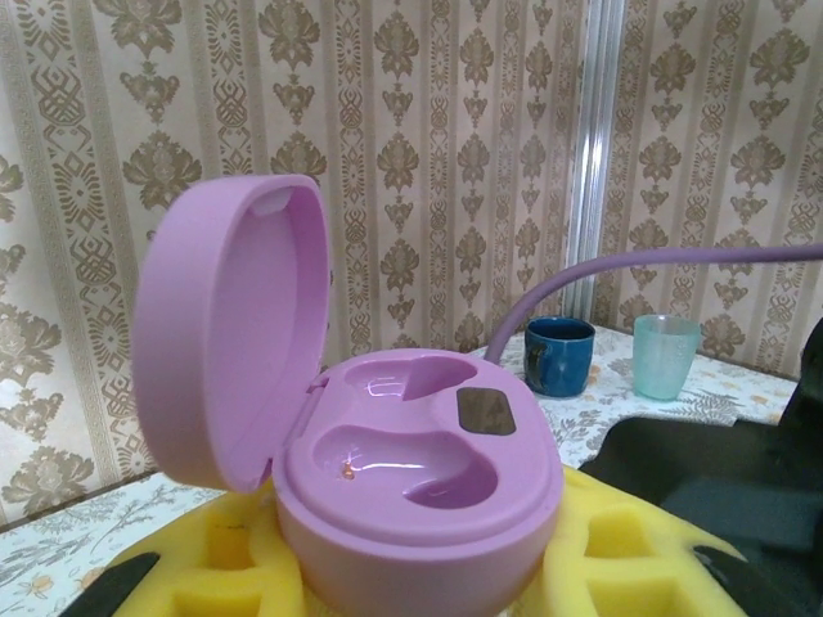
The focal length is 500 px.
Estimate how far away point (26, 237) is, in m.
0.410
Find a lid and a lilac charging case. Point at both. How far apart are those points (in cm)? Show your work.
Lid: pixel (233, 295), depth ≈ 7.0 cm
Lilac charging case: pixel (409, 459), depth ≈ 7.3 cm
Difference in the image plane ≈ 3.4 cm
Depth difference = 7.3 − 7.0 = 0.3 cm
Distance = √(difference in the image plane² + depth difference²) = √(3.4² + 0.3²) = 3.4 cm
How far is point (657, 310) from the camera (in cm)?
87.8
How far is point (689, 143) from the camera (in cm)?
78.2
